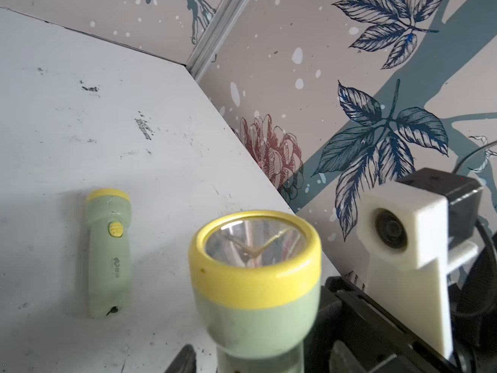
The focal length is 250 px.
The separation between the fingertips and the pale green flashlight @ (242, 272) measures 4.4 centimeters.
